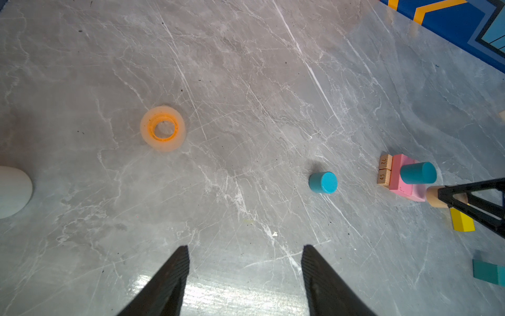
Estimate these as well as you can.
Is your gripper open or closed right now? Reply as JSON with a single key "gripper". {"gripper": "open"}
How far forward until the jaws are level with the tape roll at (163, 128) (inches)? 7 inches
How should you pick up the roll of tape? Grip it gently across its outer sides.
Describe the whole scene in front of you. A grey, marble-patterned surface is seen from above, with a roll of tape and a teal cylinder lying apart on it. On the right, a group of coloured blocks, including pink, yellow and wooden-looking pieces, sits beside the dark end of what looks like another gripper. A round white object is partly visible at the left edge, and a blue patterned item is in the top right corner.
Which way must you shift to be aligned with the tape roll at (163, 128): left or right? left
